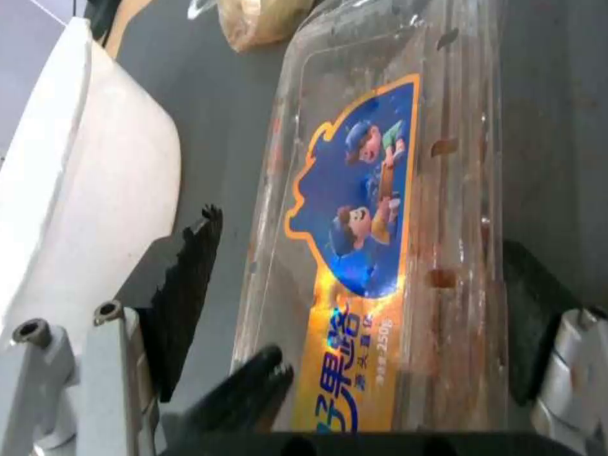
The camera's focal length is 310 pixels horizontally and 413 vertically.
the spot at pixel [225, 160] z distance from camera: 9.3 inches
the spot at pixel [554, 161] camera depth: 4.5 inches
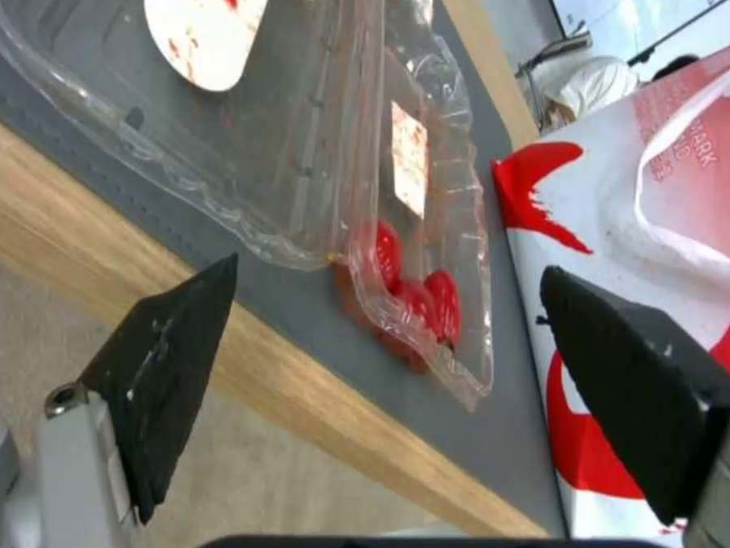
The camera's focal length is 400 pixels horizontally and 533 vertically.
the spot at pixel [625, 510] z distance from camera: 11.5 inches
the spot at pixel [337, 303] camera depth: 6.6 inches
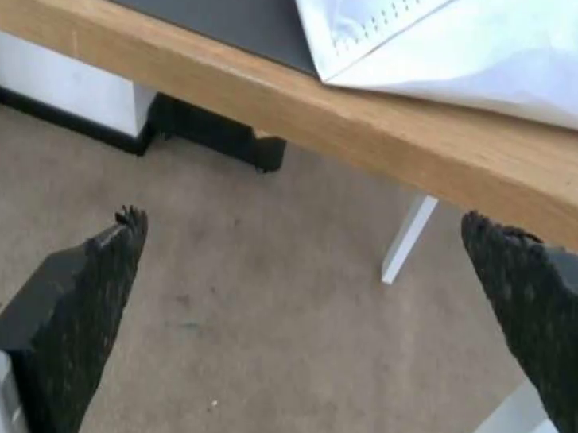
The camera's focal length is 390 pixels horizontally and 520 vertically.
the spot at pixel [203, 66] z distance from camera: 7.8 inches
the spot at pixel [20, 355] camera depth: 2.7 inches
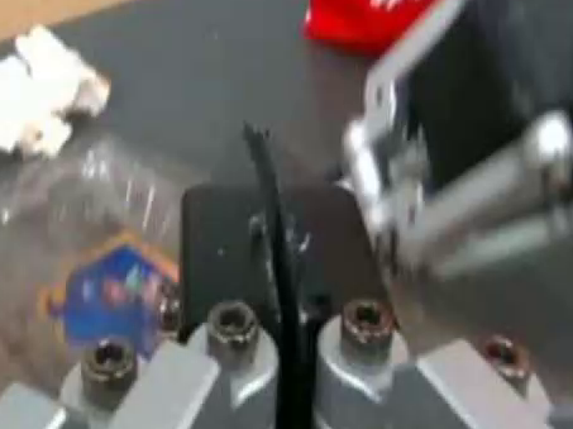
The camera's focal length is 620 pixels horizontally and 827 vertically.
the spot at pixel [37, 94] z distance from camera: 11.2 inches
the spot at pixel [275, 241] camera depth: 4.6 inches
